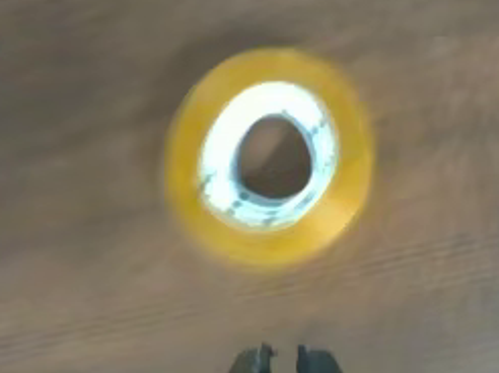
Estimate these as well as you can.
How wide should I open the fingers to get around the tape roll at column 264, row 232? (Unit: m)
0.057 m, roughly.
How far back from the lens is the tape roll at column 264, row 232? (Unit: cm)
I'd say 17.5 cm.
